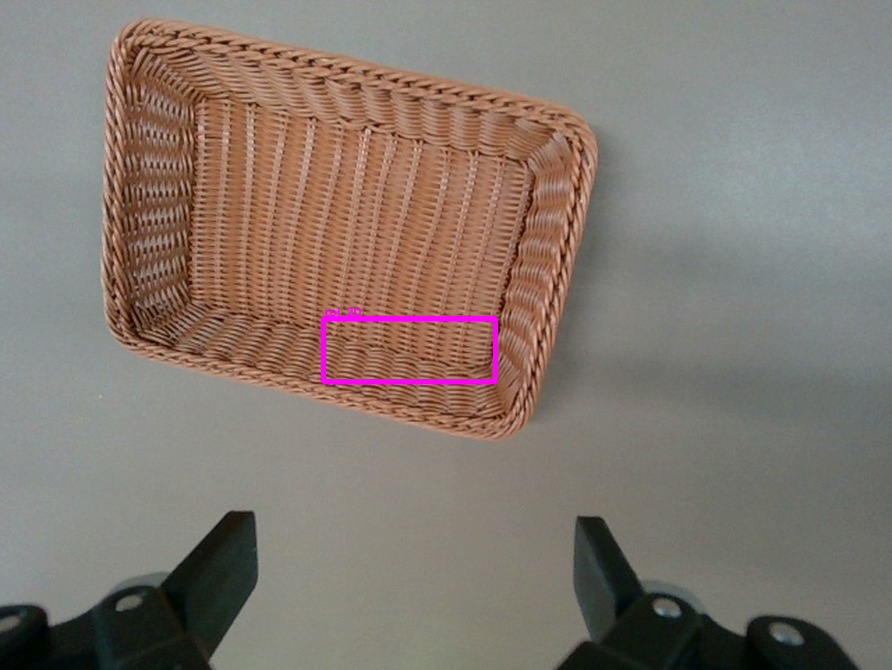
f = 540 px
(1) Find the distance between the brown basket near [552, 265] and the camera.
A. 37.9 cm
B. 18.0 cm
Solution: A
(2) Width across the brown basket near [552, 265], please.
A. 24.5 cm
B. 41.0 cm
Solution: A
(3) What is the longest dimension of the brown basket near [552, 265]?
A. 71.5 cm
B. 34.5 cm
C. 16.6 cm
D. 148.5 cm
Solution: B
